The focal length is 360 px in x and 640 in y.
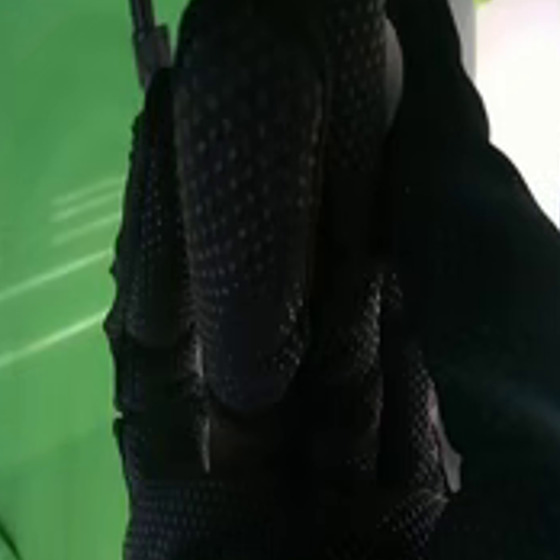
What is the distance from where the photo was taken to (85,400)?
1220 millimetres

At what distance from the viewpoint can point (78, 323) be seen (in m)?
1.17

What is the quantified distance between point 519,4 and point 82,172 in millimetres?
2926

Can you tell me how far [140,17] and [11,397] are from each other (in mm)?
1109

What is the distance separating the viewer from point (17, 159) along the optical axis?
103.2 cm

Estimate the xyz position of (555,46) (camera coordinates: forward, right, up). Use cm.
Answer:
(279.7, 213.2, 101.9)

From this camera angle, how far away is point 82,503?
50.01 inches

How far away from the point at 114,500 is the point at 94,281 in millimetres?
473

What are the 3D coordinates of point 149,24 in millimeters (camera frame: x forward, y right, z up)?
(358, -130, 143)

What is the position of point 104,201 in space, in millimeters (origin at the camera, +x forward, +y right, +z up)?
(1135, -553, 140)

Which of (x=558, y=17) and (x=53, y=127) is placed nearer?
(x=53, y=127)

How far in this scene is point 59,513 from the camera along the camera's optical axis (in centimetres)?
124.3

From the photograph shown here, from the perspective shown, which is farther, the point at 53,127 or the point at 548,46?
the point at 548,46

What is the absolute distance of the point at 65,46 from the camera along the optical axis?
40.67 inches

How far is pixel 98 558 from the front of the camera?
1315mm

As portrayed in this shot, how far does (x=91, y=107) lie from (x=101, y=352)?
1.475 feet

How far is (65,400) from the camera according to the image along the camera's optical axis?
3.923ft

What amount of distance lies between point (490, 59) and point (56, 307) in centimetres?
279.7

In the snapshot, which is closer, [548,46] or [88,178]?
[88,178]

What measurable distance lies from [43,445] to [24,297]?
0.963ft

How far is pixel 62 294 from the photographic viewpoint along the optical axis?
113.5 cm
